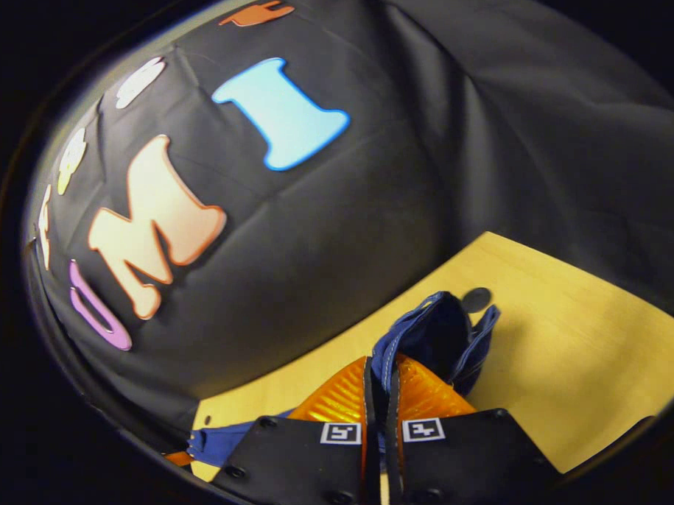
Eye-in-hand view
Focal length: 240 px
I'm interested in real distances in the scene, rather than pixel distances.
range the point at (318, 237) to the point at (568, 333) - 33.3 cm
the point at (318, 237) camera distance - 33.3 cm
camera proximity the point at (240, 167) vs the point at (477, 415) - the point at (477, 415)
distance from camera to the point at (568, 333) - 12.6 cm
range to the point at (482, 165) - 35.6 cm
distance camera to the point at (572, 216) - 31.2 cm
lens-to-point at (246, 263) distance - 31.7 cm
